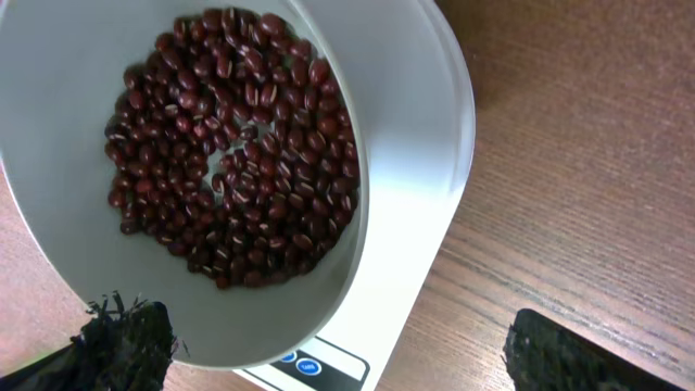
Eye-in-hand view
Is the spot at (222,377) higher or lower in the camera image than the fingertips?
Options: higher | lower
lower
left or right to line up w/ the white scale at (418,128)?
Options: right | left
right
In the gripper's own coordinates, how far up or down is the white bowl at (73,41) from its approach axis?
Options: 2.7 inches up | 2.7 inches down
2.7 inches up
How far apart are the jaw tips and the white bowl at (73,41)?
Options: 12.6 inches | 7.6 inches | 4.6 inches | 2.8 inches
4.6 inches
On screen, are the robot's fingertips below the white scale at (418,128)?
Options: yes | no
yes
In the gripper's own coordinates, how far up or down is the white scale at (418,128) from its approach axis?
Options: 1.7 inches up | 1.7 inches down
1.7 inches up
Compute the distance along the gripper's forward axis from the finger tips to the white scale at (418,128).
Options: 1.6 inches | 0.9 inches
1.6 inches
